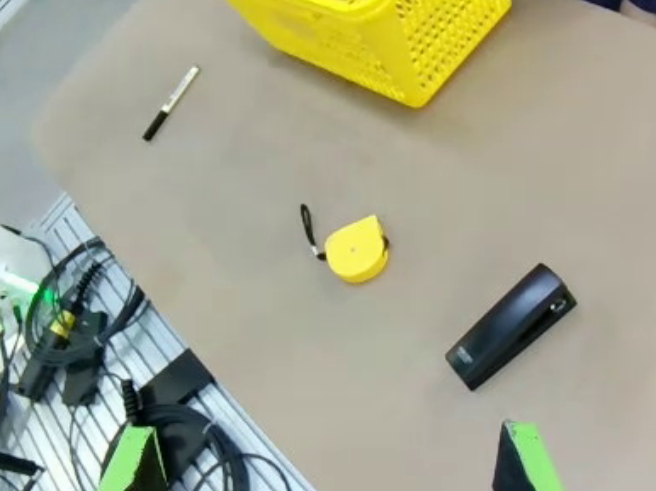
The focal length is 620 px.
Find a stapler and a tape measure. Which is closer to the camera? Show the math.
Stapler: at (537, 299), depth: about 46.7 cm
Tape measure: at (357, 248), depth: about 59.3 cm
Depths: 46.7 < 59.3
Closer: stapler
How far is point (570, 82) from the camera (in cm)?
60.4
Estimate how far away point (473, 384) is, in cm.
48.9
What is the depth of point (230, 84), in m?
0.84
